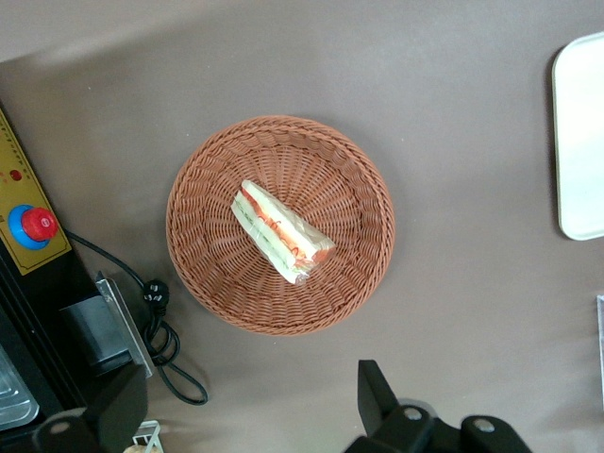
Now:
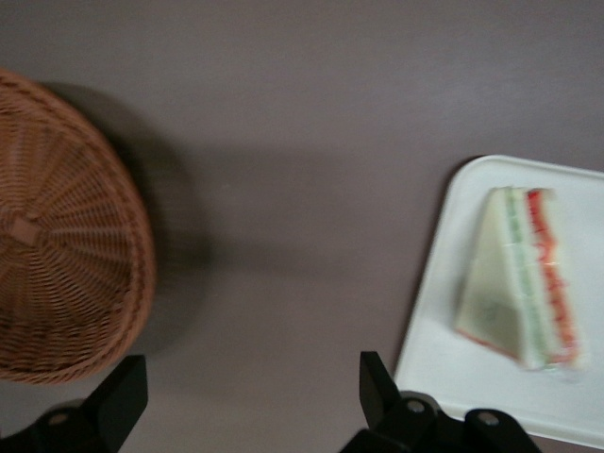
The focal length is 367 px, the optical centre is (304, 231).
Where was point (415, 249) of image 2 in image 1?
[543, 125]
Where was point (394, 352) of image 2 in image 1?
[553, 203]
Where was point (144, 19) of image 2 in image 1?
[323, 53]
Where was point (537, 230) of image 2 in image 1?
out of view
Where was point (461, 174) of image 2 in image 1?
[559, 60]
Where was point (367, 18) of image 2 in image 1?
out of view
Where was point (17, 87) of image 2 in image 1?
[279, 123]
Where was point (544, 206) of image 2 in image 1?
out of view
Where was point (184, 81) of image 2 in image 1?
[359, 81]
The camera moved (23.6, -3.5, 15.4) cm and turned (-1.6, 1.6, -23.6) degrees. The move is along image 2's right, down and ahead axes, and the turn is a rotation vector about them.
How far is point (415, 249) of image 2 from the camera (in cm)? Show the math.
Match in image 1: (543, 125)
Lens distortion: small
With the camera's turn undone = (543, 125) rotated by (1.6, -1.6, 23.6) degrees = (554, 218)
Parallax in x = 554 - 415 = 139 px
Pixels from centre = 554 - 304 = 250 px
Depth = (focal length * move right - pixels from centre * move ahead) / parallax = (367 * 23.6 - 250 * 15.4) / 139 = (8661.2 - 3850) / 139 = 4811.2 / 139 = 34.6 cm
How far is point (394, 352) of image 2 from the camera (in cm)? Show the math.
Match in image 1: (553, 203)
Lens distortion: small
With the camera's turn undone = (553, 203) rotated by (1.6, -1.6, 23.6) degrees = (531, 292)
Parallax in x = 531 - 394 = 137 px
Pixels from centre = 531 - 304 = 227 px
Depth = (focal length * move right - pixels from centre * move ahead) / parallax = (367 * 23.6 - 227 * 15.4) / 137 = (8661.2 - 3495.8) / 137 = 5165.4 / 137 = 37.7 cm
